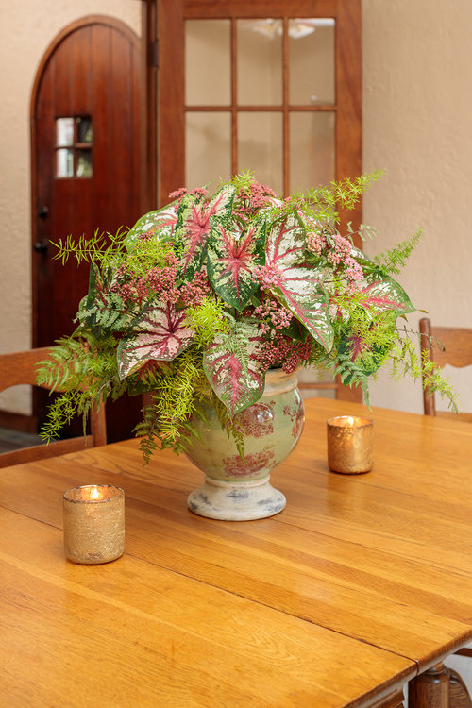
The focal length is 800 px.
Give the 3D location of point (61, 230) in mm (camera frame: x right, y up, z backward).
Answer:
(-893, 631, -4105)

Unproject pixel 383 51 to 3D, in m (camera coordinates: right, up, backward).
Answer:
(0.57, 1.16, -3.07)

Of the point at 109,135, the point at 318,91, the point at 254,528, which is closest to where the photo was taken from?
the point at 254,528

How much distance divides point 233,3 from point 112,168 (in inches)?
46.1

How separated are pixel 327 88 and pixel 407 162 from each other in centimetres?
42

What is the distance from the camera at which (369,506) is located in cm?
112

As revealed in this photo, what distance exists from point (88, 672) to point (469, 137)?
103 inches

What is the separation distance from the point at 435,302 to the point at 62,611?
2449 mm

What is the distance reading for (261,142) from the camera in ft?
9.73

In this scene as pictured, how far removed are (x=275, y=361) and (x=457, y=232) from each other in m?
2.16

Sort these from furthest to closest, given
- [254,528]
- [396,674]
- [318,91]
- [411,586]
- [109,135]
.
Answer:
[109,135] > [318,91] > [254,528] > [411,586] > [396,674]

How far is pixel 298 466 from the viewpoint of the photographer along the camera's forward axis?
131 centimetres

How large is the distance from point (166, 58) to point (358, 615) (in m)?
2.49

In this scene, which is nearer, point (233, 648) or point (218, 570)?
point (233, 648)

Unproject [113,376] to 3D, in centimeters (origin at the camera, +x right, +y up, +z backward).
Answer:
(-15, -3, -101)

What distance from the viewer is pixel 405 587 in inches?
33.8

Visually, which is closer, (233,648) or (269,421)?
(233,648)

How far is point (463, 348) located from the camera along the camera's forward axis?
1.93m

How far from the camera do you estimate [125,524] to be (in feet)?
3.34

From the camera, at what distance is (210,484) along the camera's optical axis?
3.58 ft

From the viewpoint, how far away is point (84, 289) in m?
4.04

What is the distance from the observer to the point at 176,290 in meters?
0.94
